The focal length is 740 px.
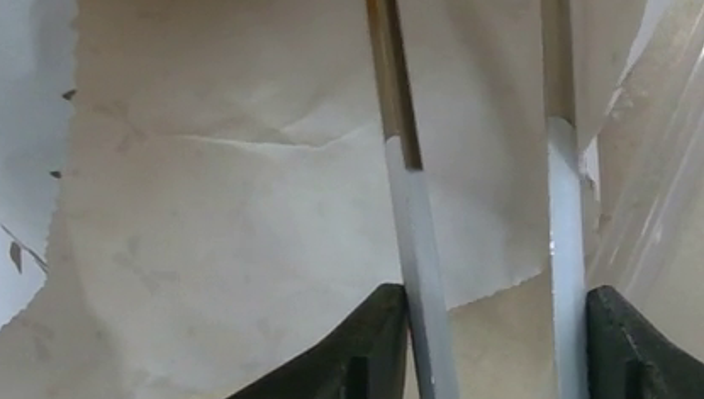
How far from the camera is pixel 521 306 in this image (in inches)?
8.51

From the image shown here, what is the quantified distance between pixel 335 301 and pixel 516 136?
0.078 metres

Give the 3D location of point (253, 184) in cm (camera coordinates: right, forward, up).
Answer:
(-3.1, 25.3, 0.5)

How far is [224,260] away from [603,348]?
16.6 centimetres

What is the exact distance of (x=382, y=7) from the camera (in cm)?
24.1

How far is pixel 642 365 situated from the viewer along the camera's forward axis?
9.1cm

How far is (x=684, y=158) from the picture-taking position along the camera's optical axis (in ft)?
0.668

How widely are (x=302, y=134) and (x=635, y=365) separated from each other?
172 mm

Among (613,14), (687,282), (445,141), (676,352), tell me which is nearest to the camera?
(676,352)

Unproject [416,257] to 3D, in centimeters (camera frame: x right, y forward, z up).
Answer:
(1.5, 16.5, -1.3)

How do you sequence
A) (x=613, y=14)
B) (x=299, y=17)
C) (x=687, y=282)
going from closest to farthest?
(x=613, y=14)
(x=687, y=282)
(x=299, y=17)

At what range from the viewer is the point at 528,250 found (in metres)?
0.217

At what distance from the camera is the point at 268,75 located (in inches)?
10.03

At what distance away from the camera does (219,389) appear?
0.823 feet

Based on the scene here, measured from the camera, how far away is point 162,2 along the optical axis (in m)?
0.264

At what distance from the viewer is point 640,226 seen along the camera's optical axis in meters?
0.206

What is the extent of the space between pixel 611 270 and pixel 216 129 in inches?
5.44

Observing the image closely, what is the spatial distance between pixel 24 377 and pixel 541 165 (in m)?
0.189

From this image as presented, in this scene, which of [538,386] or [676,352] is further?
[538,386]

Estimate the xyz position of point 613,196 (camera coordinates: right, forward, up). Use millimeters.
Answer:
(78, 209, 1)

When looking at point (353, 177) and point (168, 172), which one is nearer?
point (353, 177)

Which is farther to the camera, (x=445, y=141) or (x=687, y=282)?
(x=445, y=141)

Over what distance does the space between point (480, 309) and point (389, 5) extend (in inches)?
4.00
